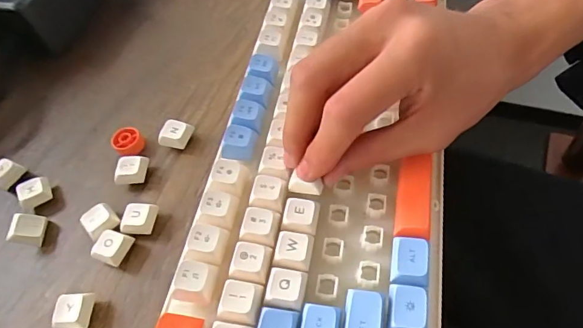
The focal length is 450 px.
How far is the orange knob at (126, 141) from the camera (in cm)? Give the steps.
Endpoints: (110, 141), (146, 141)
Physical size ≈ 2.4 cm
Size in pixels = 146 − 110 = 36 px
Distance = focal length × physical size / size in pixels = 450 × 2.4 / 36 = 30.0 cm
